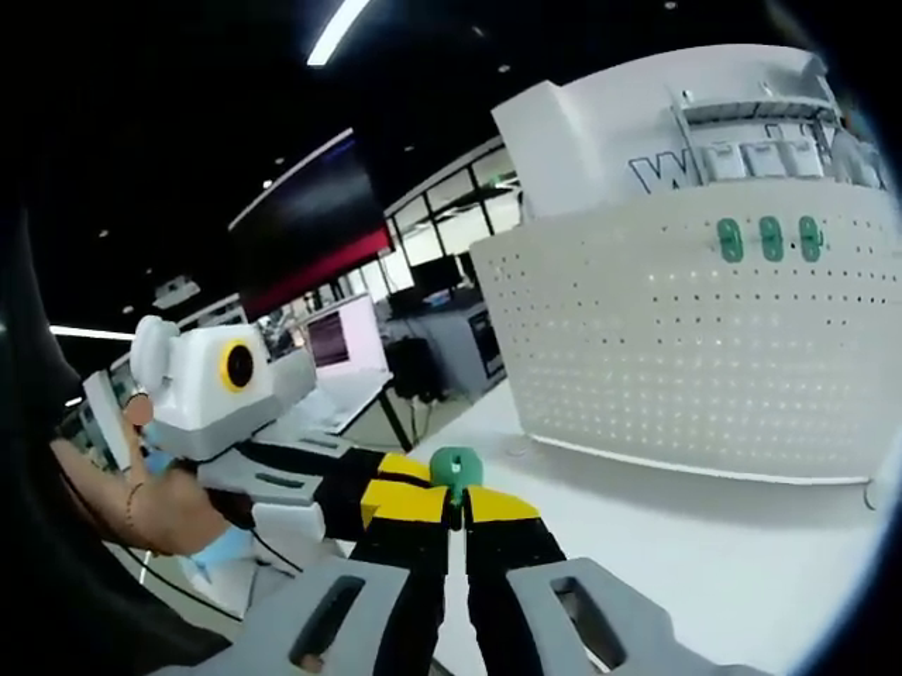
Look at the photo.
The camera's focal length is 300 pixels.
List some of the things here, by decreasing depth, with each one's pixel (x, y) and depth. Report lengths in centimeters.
computer monitor: [441, 273], 315.2 cm
computer monitor: [406, 302], 310.3 cm
black office chair: [415, 369], 276.9 cm
large black television: [322, 220], 63.7 cm

